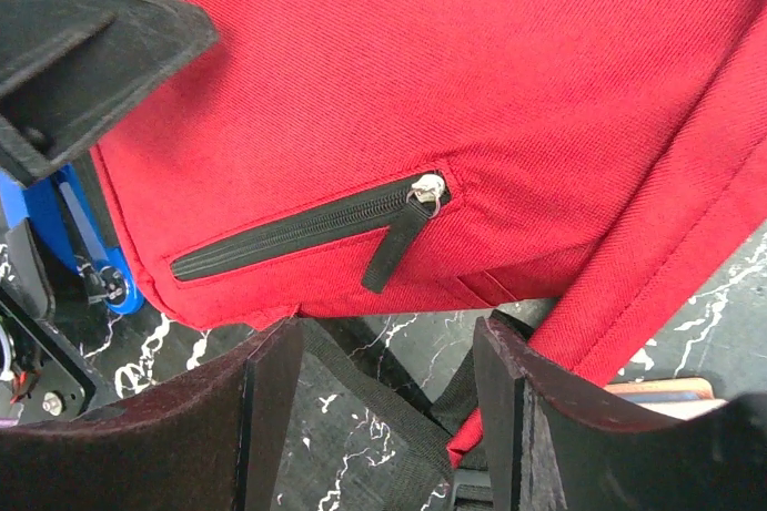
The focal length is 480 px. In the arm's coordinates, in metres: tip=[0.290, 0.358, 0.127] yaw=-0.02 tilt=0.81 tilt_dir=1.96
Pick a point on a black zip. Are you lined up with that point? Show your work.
Black zip: at (384, 205)
Going straight down, the gripper lands at: (447, 290)
Offset right in the picture ≈ -0.016 m
Offset up in the picture ≈ 0.037 m
Picture right, in the arm's axes = (cos(yaw), sin(yaw)) = (cos(-0.02), sin(-0.02)) = (1.000, -0.020)
Picture up, in the arm's axes = (-sin(yaw), cos(yaw)) = (0.020, 1.000)
Move = offset right × picture right + offset up × picture up = -0.016 × (1.000, -0.020) + 0.037 × (0.020, 1.000) = (-0.015, 0.037) m
Goal = tip + move = (0.290, 0.358) + (-0.015, 0.037) = (0.275, 0.395) m
Length of the move = √((-0.015)² + 0.037²) = 0.040 m
Lined up (within 0.02 m)? 0.040 ≥ 0.02, so no
